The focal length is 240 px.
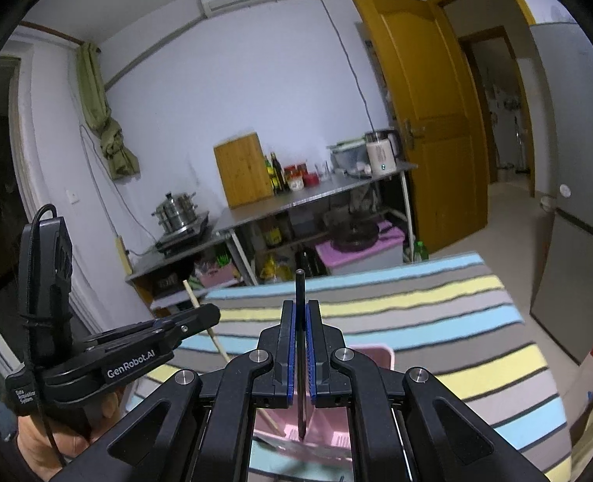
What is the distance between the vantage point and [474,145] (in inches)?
52.25

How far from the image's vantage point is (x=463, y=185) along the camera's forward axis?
1430 millimetres

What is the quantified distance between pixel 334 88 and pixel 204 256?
139.1 centimetres

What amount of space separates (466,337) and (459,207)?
1.591 m

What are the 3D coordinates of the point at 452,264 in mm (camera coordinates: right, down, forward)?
(353, 51, 459)

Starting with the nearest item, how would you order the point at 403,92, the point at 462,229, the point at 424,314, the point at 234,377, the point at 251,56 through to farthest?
the point at 234,377 < the point at 424,314 < the point at 403,92 < the point at 251,56 < the point at 462,229

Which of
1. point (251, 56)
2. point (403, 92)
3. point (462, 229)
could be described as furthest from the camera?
point (462, 229)

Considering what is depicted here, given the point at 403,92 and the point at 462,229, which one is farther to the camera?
the point at 462,229

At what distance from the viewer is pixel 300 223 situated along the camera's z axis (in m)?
1.590

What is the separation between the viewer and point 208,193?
5.119ft

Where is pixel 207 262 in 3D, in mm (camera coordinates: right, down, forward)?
(-509, 122, 1295)

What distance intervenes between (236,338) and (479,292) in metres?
0.495

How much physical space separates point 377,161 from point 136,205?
5.435ft

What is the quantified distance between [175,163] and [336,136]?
1125 mm

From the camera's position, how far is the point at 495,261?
1.252 meters

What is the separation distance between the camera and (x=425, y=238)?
4.971 ft

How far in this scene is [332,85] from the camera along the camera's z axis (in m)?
1.394

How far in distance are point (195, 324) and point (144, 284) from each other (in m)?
1.443

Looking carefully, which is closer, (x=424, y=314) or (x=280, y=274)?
(x=424, y=314)

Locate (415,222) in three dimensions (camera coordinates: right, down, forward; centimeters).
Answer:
(80.4, -12.8, 147.9)

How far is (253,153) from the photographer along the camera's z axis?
1452 millimetres

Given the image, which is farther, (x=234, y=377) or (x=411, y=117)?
(x=411, y=117)

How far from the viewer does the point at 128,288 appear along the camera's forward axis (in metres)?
1.168
